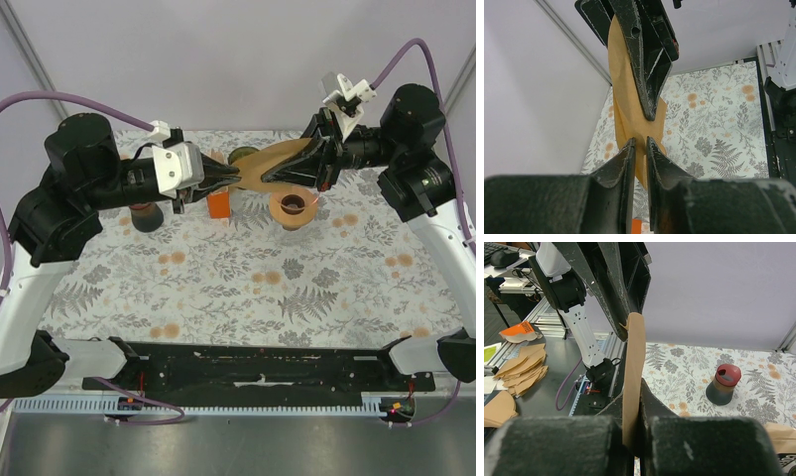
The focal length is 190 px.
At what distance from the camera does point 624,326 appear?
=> Approx. 16.0 cm.
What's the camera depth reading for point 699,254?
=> Approx. 63.9 cm.
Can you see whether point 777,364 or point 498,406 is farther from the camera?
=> Point 777,364.
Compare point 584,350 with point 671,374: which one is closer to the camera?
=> Point 584,350.
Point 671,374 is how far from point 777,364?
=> Approx. 44.2 cm.
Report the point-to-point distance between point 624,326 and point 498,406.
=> Approx. 70.8 cm.
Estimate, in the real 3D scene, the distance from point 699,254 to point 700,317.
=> Approx. 25.7 cm.
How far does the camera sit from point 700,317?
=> Approx. 81.8 cm.
